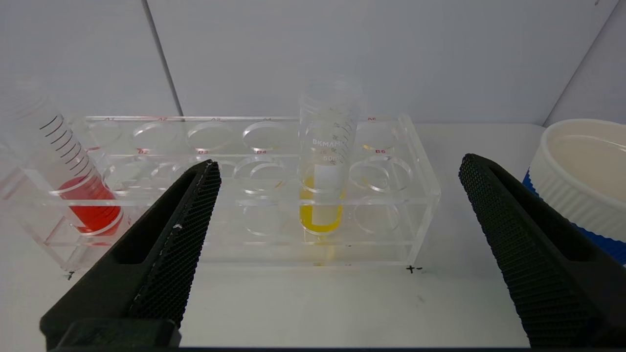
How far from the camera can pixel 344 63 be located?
0.984 feet

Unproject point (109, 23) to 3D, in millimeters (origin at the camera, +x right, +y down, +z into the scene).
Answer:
(-177, -135, 271)

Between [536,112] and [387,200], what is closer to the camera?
[387,200]

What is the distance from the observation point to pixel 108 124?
222 millimetres

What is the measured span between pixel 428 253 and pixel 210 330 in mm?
151

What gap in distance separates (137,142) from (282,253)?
0.131 metres

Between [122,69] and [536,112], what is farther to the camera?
[536,112]

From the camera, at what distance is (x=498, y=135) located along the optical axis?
1.087ft

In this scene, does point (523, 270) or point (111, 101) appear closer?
point (523, 270)

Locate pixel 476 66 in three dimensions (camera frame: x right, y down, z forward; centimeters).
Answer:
(15.6, -11.0, 30.5)

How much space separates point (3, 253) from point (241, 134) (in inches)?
7.30

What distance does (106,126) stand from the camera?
0.222 m

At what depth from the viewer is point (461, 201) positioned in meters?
0.262

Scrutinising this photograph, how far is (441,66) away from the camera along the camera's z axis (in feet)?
0.999

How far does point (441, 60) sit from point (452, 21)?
3.6 centimetres

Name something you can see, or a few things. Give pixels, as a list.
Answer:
- white ribbed container (582, 171)

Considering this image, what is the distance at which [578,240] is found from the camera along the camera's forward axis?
81 mm

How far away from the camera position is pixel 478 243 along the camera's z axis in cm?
23.1
